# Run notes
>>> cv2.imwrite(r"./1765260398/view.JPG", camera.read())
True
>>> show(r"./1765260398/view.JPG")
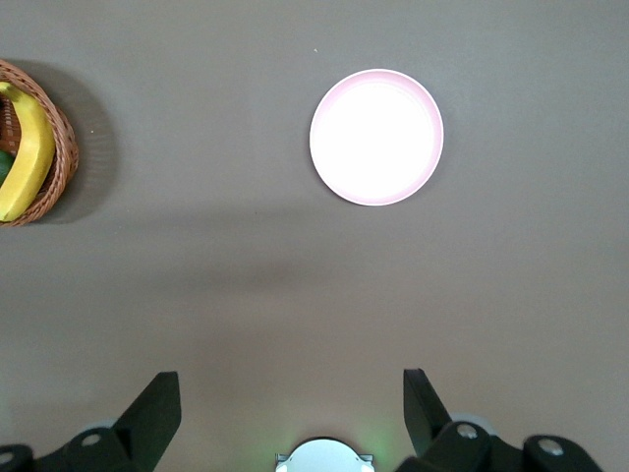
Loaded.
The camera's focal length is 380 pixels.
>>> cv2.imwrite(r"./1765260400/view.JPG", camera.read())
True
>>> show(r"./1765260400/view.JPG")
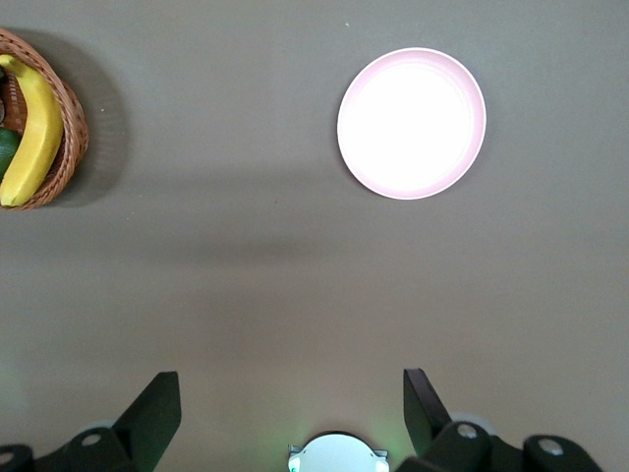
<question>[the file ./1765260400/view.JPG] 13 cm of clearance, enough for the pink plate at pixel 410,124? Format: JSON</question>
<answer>{"answer": false}</answer>
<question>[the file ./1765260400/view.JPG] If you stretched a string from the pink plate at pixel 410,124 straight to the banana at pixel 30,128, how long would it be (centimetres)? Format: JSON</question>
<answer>{"answer_cm": 52.3}</answer>
